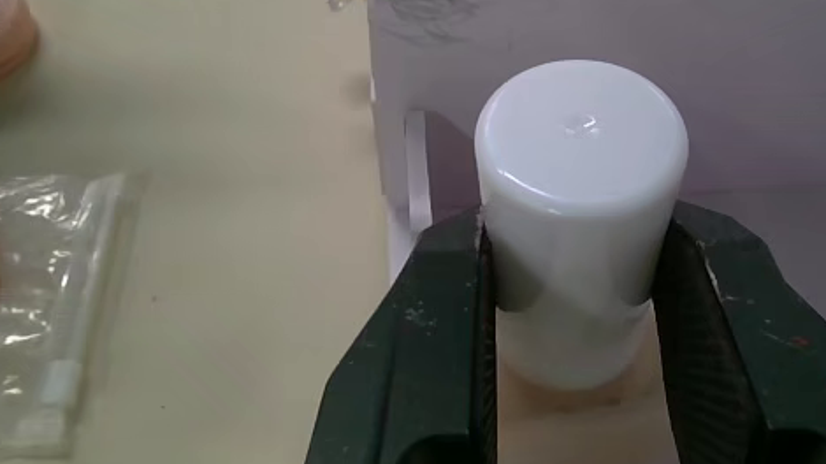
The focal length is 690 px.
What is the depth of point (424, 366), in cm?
6.5
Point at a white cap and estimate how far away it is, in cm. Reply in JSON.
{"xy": [579, 176], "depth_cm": 7.7}
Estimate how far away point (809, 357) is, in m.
0.06
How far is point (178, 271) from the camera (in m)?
0.22
